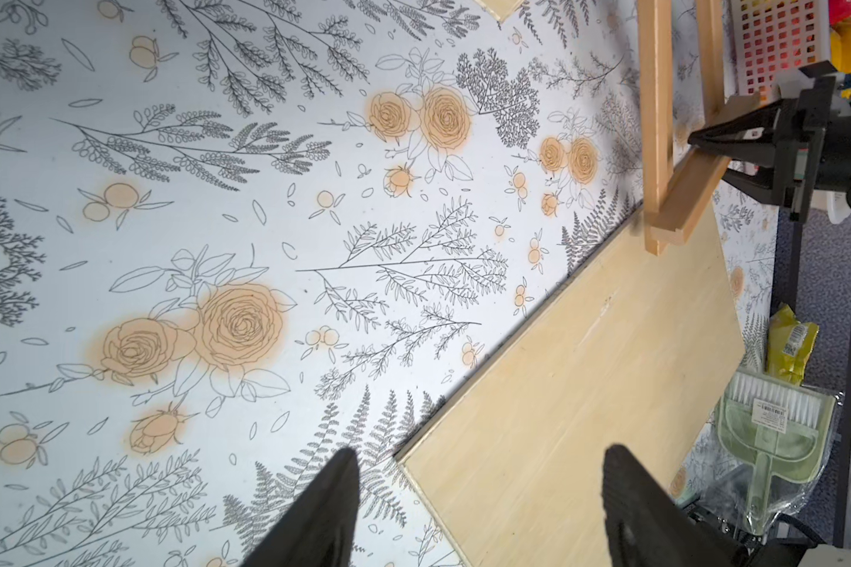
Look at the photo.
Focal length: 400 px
The gap between the jaw tips and the board located at column 613, row 369 is about 34.1 cm.
In the pointing direction, the distance still to close between the jaws and the wooden easel located at column 676, row 190 is 28.5 cm.
Measured against the claw, the wooden easel located at column 676, row 190 lies right.
